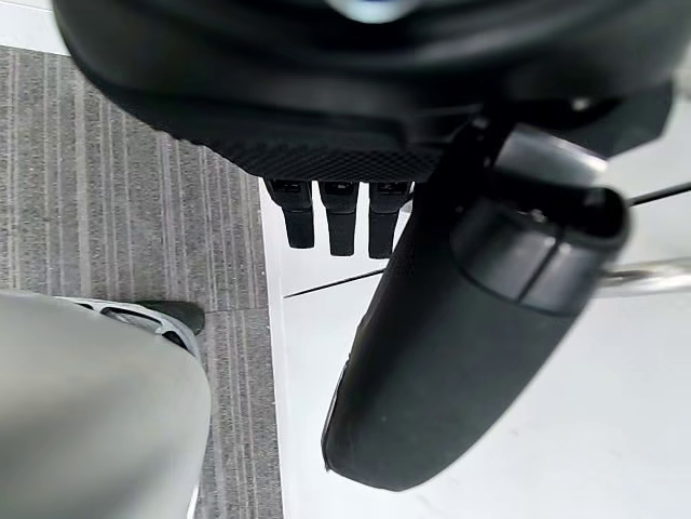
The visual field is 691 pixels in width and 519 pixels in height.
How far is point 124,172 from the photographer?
54.5cm

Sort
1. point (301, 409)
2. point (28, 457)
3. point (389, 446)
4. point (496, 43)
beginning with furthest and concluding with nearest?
point (301, 409), point (28, 457), point (389, 446), point (496, 43)

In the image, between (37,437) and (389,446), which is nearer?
(389,446)

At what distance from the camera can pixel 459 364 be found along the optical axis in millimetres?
53

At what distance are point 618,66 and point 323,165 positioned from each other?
53 mm

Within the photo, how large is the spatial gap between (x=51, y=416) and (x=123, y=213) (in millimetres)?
551

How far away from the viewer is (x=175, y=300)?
22.17 inches

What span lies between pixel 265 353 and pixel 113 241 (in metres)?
0.32

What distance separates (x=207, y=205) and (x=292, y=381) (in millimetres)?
355

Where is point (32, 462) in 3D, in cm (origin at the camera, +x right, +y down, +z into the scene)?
(-9.3, 5.2, 8.9)

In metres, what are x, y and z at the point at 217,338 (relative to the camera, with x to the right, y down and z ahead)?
(-0.262, 0.112, 0.589)

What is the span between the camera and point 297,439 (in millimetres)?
530

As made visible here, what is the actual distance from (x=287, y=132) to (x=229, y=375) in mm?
617

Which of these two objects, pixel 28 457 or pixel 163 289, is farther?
pixel 163 289

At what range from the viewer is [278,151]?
0.07m

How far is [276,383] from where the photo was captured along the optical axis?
61.9 centimetres

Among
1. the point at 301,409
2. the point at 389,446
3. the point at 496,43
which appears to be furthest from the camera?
the point at 301,409

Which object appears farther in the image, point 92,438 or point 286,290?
point 286,290

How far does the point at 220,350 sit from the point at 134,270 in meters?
0.20

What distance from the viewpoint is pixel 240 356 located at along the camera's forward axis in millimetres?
605

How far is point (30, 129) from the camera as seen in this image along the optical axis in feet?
1.61

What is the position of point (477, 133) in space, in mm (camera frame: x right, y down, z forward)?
(17, -21, 48)

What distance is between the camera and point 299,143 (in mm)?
62
